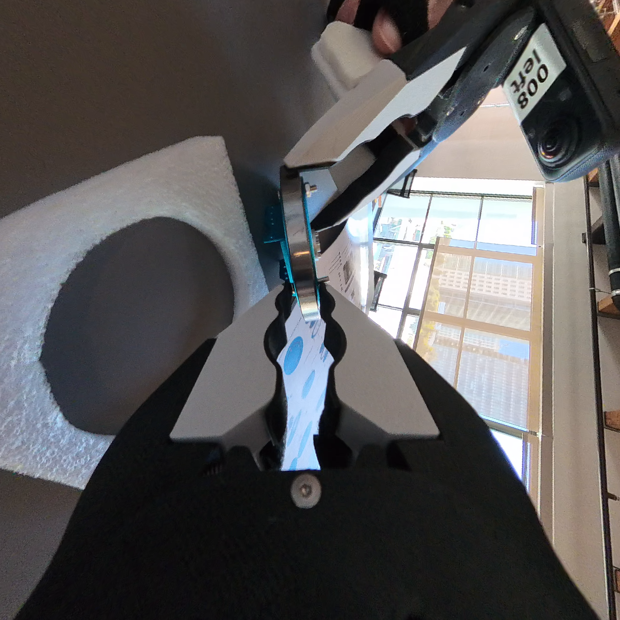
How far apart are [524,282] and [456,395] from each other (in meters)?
4.501

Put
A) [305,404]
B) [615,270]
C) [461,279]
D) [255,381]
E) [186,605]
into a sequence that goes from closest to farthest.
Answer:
[186,605]
[255,381]
[305,404]
[615,270]
[461,279]

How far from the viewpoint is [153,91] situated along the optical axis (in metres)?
0.091

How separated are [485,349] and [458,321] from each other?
470 mm

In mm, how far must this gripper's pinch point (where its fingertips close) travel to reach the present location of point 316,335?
162

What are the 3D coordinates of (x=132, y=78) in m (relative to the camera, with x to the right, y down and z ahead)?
(-0.058, -0.075, 0.084)

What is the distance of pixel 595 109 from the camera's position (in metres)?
0.129

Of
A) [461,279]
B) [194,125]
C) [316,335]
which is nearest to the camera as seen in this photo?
[194,125]

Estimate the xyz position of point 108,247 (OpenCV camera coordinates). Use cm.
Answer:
(-6.8, -2.1, 8.8)

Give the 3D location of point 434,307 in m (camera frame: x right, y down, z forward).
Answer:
(1.775, -0.034, 3.700)

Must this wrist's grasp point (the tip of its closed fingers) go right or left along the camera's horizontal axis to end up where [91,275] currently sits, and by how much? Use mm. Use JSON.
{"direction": "left", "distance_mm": 70}

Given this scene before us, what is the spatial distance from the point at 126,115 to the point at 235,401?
9.8 cm

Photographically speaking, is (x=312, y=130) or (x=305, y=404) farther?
(x=305, y=404)

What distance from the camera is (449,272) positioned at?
3.876 metres

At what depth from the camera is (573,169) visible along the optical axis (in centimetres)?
14.8

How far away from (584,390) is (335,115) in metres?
3.854

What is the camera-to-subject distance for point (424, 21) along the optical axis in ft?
0.400

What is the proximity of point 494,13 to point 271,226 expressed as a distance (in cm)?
13.8

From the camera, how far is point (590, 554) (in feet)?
6.978

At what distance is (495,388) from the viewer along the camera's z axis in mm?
3066

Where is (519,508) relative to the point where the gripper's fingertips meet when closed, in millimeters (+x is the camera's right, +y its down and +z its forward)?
(43, 52, -102)

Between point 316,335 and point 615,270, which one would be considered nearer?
point 316,335

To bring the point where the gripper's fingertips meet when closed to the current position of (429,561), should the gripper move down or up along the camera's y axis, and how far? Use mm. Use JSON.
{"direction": "down", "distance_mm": 53}

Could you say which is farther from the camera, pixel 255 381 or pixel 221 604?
pixel 255 381

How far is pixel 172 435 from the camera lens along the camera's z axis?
2.52 inches

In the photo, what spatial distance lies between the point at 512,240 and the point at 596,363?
86.09 inches

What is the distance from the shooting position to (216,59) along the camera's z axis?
0.111 m
